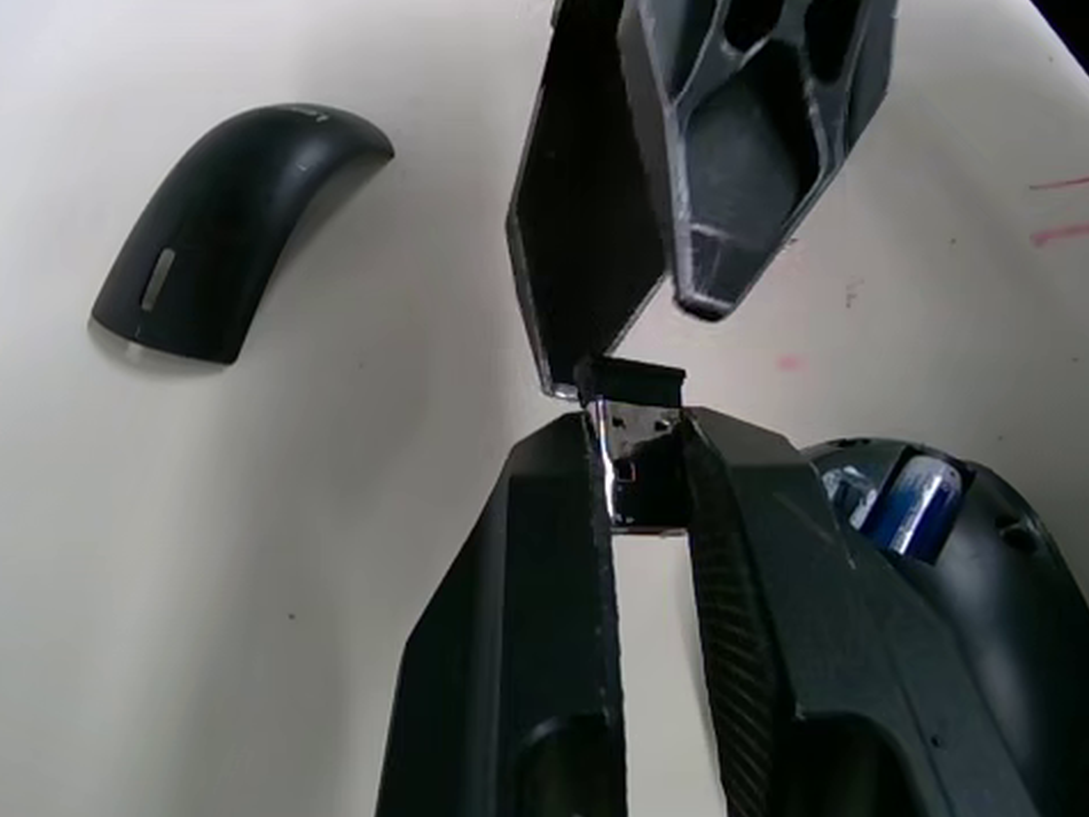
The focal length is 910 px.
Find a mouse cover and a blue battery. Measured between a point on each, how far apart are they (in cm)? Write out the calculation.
Mouse cover: at (239, 223), depth ≈ 27.0 cm
Blue battery: at (902, 501), depth ≈ 18.1 cm
Offset across the image ≈ 17.7 cm
Depth offset = 27.0 − 18.1 = 8.9 cm
Total distance = √(offset across the image² + depth offset²) = √(17.7² + 8.9²) = 19.8 cm
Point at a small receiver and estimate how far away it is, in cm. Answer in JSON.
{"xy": [638, 460], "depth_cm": 9.6}
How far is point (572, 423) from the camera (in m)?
0.096
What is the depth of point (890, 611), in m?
0.066
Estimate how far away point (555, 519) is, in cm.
7.5
